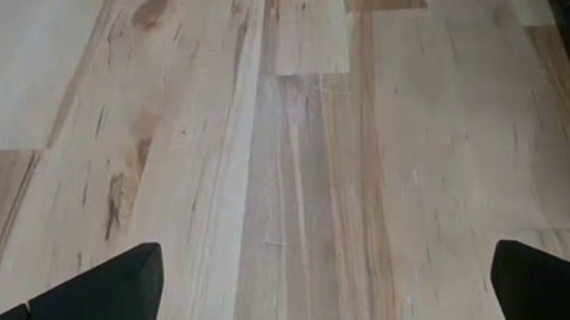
A straight line from the surface at (147, 262) to the surface at (40, 314) would be 2.8cm long.
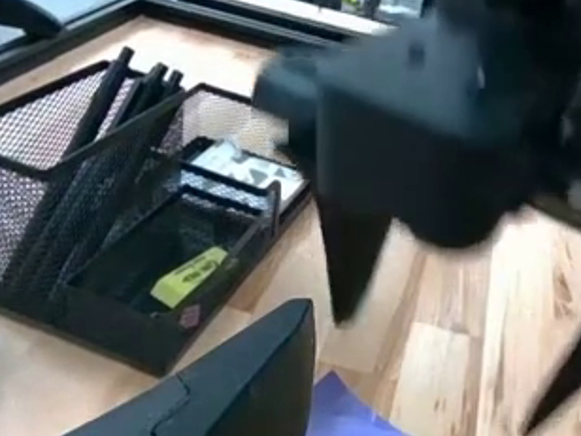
A straight line from the surface at (508, 95) to the surface at (195, 216) would be 27.1cm long.
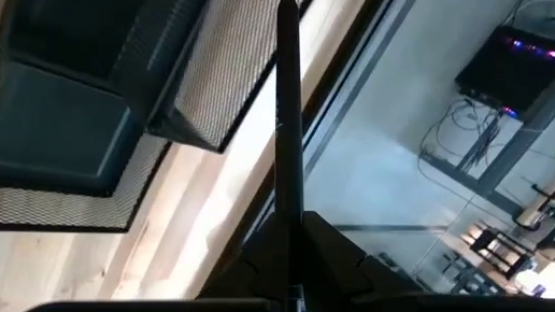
A straight line from the surface at (443, 123) to the surface at (452, 95) would be 20.9cm long.
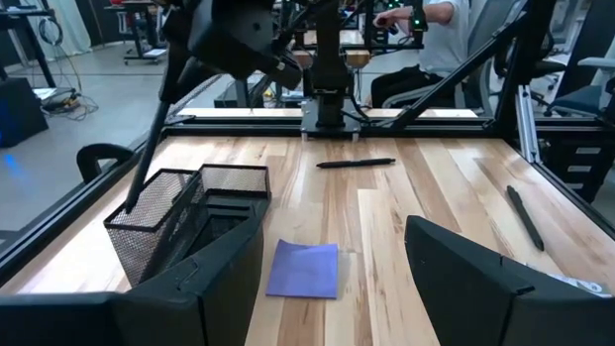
A straight line from the surface at (242, 229) to the surface at (203, 156) would be 57.9cm long.
